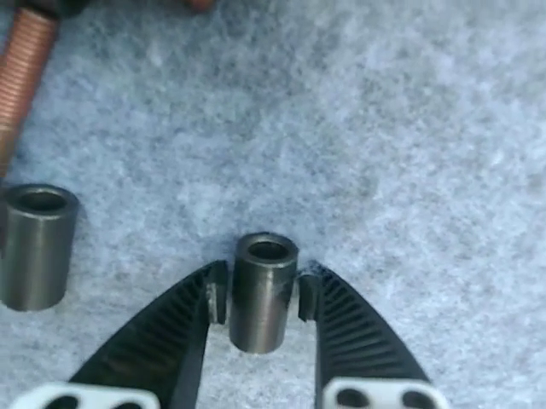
Measure longest side of the dark sleeve at x=262, y=297. Tell me briefly.
Looks like 0.035 meters.
How much is the width of the dark sleeve at x=262, y=297? Tell me briefly.
Maybe 0.017 meters.
Please tell me the depth of the dark sleeve at x=262, y=297 as seen from the camera. Tell me briefly.
About 0.103 meters.
